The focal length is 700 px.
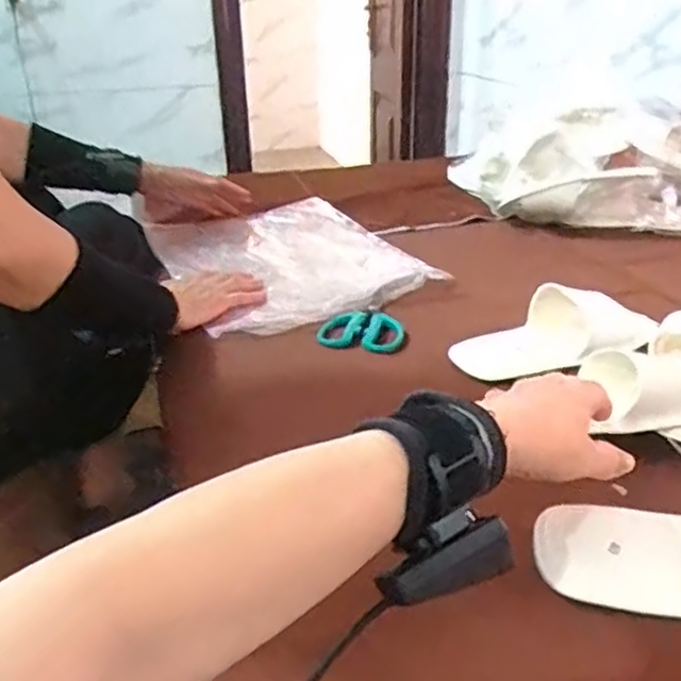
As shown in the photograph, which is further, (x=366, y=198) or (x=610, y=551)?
(x=366, y=198)

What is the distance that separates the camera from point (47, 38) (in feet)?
6.954

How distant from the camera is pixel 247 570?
26.6 cm

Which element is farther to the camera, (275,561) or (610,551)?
(610,551)

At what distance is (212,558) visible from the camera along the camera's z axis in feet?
0.857

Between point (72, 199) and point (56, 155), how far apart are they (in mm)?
88

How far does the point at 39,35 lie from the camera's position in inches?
81.97

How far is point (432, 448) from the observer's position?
33.6 cm

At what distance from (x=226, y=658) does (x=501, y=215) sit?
0.965 metres

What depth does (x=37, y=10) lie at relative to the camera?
2.001 m

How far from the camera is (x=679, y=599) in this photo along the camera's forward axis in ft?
1.398

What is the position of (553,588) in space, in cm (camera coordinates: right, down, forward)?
(13.1, 15.3, 43.3)

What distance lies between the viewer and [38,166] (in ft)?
3.119

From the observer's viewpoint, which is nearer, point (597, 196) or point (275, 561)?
point (275, 561)

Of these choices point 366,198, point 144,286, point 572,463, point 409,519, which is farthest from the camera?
point 366,198

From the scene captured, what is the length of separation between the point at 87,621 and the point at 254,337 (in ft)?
1.790

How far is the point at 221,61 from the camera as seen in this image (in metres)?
2.561

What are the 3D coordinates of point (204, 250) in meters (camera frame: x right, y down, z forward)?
(-0.198, -0.131, 1.028)

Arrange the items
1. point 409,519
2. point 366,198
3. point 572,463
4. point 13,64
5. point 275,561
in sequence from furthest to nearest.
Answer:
point 13,64, point 366,198, point 572,463, point 409,519, point 275,561

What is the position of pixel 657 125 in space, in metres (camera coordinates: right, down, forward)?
(0.502, -0.341, 1.115)

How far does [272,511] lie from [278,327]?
52.3 cm

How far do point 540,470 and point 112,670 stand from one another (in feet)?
0.821

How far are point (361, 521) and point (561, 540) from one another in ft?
0.668
